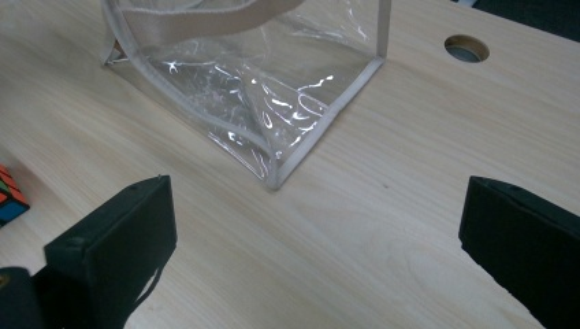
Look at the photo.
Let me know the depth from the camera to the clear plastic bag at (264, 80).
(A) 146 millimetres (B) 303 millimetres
(B)
